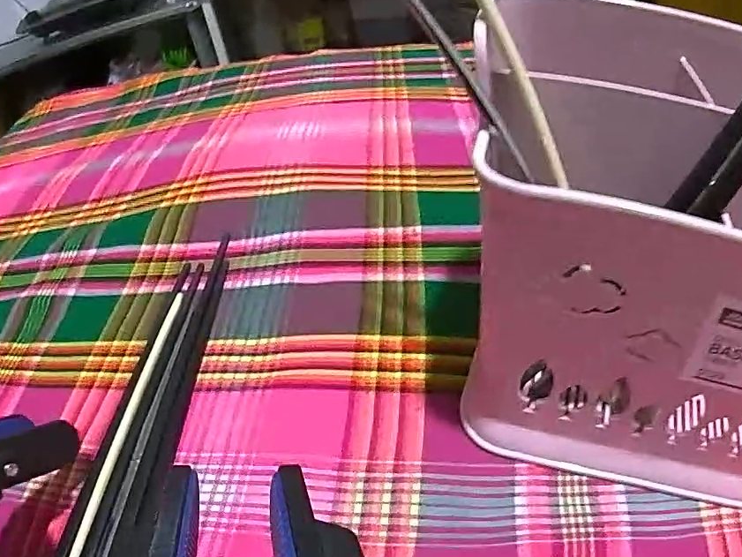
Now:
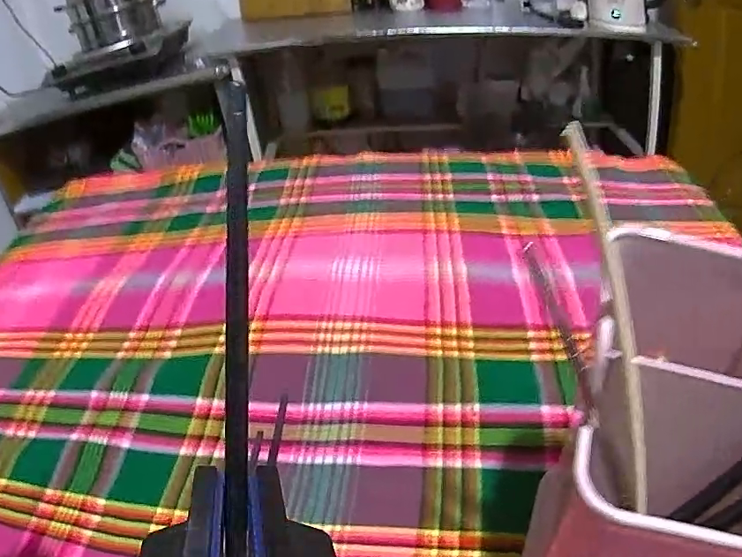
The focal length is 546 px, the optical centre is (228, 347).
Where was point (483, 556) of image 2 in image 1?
[428, 358]
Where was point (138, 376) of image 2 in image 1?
[86, 236]
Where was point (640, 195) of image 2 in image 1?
hidden
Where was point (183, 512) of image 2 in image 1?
[121, 341]
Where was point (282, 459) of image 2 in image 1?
[220, 286]
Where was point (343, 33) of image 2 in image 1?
out of view
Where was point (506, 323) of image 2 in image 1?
[450, 164]
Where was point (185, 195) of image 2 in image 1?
[147, 98]
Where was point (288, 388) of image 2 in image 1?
[230, 229]
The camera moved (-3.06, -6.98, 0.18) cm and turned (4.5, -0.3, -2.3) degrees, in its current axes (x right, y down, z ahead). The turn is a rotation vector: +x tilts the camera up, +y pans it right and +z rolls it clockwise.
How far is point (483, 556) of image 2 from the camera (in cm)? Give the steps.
Same point in image 1: (428, 358)
Lens distortion: too large to triangulate
Depth ≈ 21.5 cm
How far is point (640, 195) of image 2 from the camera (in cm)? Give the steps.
Same point in image 1: hidden, so can't triangulate
Depth ≈ 38.4 cm
